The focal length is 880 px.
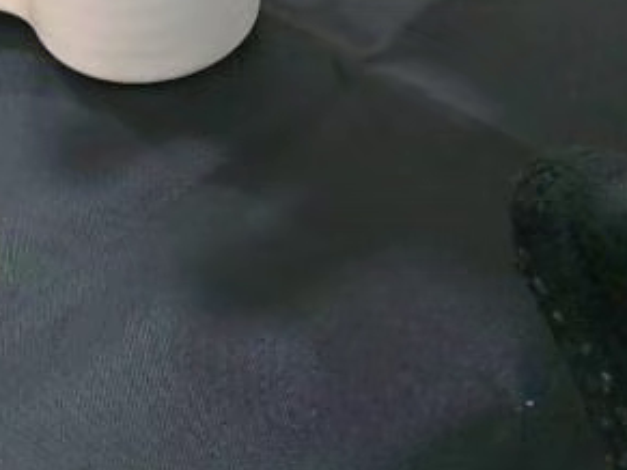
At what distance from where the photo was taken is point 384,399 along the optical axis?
0.149 meters

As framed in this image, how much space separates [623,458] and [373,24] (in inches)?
5.16

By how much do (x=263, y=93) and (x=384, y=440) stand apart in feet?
0.252

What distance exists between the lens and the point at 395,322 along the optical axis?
15.7 centimetres

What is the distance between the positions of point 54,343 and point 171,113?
57mm

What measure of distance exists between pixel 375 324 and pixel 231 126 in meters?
0.052

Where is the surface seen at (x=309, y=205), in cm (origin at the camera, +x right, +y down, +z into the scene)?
(-0.1, -0.6, 16.8)

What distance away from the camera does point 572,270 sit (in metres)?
0.094

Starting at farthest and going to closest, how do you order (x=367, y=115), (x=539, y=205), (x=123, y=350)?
(x=367, y=115) → (x=123, y=350) → (x=539, y=205)

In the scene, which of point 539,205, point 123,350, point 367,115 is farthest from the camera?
point 367,115

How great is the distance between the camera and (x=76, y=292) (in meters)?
0.153

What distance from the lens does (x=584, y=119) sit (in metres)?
0.188

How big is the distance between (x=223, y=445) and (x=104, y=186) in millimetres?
56

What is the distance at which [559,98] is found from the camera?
0.191 m

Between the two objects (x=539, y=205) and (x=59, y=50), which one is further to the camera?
(x=59, y=50)

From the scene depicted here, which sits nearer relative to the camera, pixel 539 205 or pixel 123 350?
pixel 539 205

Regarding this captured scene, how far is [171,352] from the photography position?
149 mm

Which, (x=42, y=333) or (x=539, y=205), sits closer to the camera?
(x=539, y=205)

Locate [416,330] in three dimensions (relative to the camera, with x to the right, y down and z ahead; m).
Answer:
(0.017, 0.016, 0.156)

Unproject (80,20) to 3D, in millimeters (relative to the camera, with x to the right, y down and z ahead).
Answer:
(-48, -44, 172)

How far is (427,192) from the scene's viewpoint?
0.566ft

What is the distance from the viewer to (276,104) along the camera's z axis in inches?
7.21
